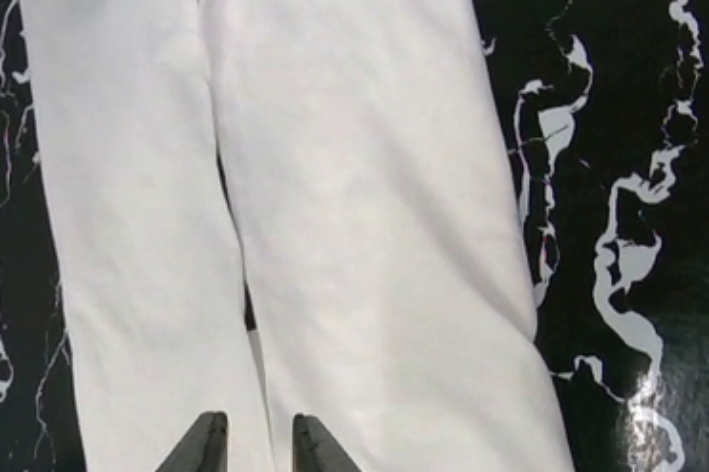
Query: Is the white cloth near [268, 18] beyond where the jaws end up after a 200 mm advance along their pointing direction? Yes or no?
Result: yes
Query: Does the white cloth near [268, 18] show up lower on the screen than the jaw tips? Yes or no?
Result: no
